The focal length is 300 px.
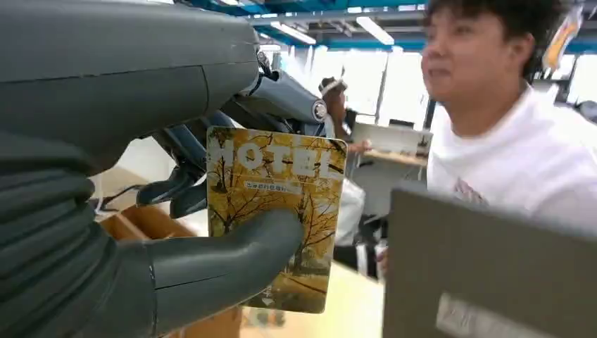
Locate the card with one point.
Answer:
(271, 201)

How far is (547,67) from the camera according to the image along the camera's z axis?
4.415ft

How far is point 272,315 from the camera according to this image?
1.296 ft

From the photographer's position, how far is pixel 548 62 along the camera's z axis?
1.332m
